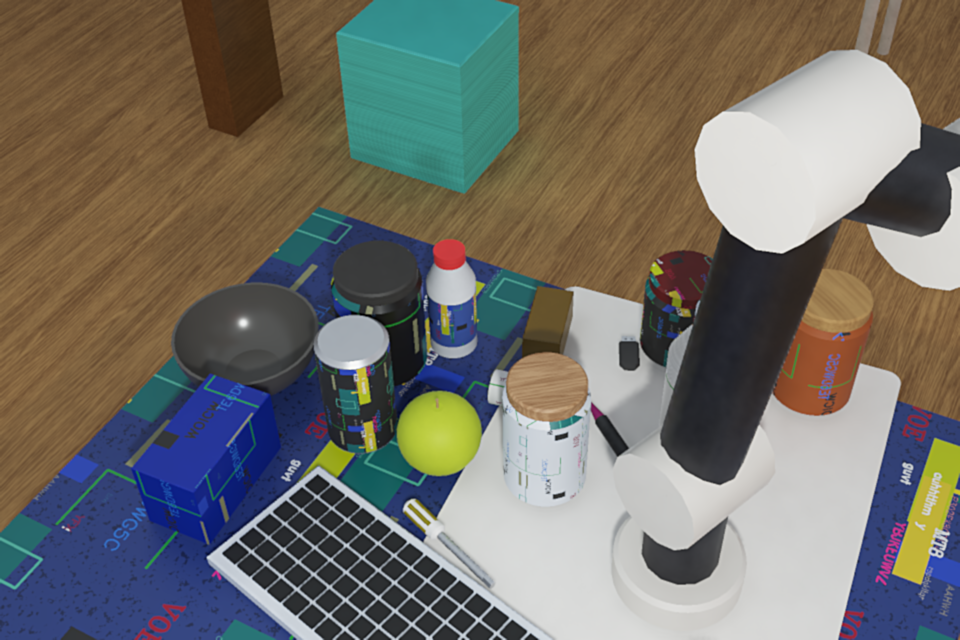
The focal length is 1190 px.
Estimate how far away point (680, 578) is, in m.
0.952
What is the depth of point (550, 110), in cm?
282.1
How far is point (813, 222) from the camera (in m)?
0.620
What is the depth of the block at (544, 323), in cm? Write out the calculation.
Real size ≈ 4.2 cm
Edge pixels: (528, 319), (569, 329)
Size in the image = sqrt((569 - 528)^2 + (329 - 319)^2) = 42 px
Distance from the camera = focal length * real size / size in the image = 1190 * 4.2 / 42 = 119.0 cm
